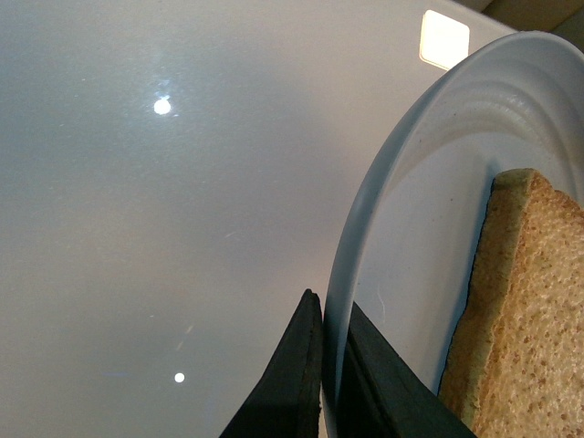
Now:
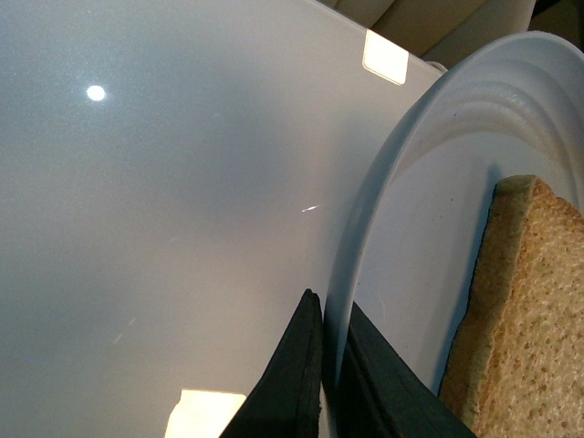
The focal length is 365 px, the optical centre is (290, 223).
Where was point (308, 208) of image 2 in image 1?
hidden
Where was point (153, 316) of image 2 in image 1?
hidden
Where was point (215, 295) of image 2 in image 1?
hidden
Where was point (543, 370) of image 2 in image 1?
moved
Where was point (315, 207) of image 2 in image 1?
hidden
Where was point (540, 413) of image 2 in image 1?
moved
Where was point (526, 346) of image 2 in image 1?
moved
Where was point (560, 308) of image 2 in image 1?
moved
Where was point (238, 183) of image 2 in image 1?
hidden
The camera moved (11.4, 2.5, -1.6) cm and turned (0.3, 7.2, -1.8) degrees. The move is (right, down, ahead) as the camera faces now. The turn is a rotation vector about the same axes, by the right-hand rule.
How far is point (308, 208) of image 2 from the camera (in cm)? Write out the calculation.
Match in image 1: hidden, so can't triangulate
Estimated depth ≈ 48.1 cm
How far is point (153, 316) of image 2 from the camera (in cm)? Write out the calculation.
Match in image 1: hidden, so can't triangulate
Estimated depth ≈ 38.2 cm
